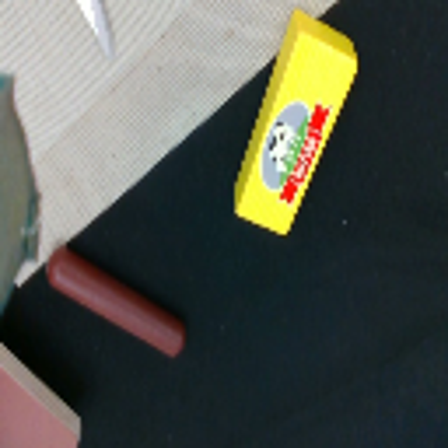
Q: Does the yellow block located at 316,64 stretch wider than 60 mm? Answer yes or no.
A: No.
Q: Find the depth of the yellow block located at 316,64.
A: 215 mm.
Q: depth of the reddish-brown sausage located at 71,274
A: 289 mm.
